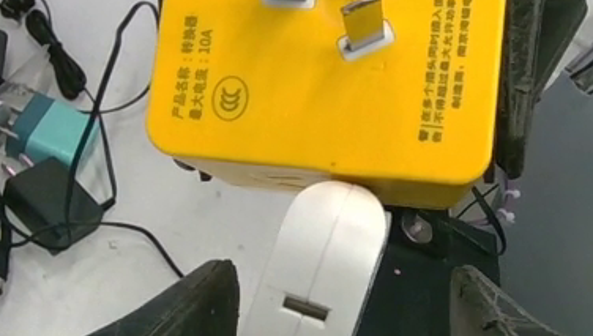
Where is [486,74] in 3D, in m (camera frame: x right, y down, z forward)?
(0.032, -0.016, 0.112)

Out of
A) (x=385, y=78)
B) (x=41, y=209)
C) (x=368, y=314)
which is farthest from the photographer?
(x=368, y=314)

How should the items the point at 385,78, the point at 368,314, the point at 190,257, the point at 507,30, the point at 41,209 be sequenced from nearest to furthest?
the point at 385,78 < the point at 507,30 < the point at 41,209 < the point at 190,257 < the point at 368,314

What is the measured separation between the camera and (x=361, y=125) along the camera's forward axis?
4.49 inches

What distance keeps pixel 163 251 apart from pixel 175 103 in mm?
353

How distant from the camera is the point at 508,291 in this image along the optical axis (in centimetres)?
58.0

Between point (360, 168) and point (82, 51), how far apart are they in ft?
1.510

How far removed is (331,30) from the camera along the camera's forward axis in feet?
0.383

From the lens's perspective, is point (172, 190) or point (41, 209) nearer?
point (41, 209)

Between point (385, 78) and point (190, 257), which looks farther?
point (190, 257)

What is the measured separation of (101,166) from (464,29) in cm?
40.2

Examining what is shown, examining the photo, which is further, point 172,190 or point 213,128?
point 172,190

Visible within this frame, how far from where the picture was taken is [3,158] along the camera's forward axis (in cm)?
45.4

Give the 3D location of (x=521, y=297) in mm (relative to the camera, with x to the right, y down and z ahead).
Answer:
(200, 114, 584)

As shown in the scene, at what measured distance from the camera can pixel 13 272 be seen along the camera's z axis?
415 mm

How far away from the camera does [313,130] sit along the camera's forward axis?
0.115m

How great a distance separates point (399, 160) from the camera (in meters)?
0.112

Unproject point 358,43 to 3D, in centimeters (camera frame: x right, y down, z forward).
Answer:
(1.1, -2.1, 11.4)

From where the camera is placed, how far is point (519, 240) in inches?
24.63

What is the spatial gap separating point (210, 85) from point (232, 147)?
0.037 ft

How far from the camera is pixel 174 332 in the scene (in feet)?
0.350

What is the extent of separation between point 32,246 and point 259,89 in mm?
352

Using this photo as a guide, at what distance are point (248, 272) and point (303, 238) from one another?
1.258ft
